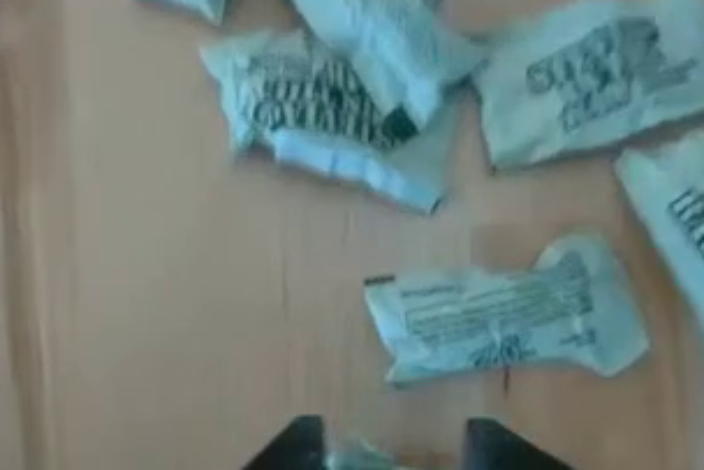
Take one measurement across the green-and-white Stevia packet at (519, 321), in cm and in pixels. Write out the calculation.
Actual span ~ 5.2 cm
Edges: (389, 351), (631, 296)
Span in the image = sqrt((631 - 389)**2 + (351 - 296)**2) = 248 px
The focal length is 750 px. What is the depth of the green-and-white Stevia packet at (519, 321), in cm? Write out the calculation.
Depth = focal length * actual span / span in the image = 750 * 5.2 / 248 = 15.7 cm
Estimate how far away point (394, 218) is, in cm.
16.1
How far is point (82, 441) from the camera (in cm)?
16.0
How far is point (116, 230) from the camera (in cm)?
16.2
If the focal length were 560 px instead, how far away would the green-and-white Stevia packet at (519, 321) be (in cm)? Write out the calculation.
Depth = focal length * actual span / span in the image = 560 * 5.2 / 248 = 11.7 cm
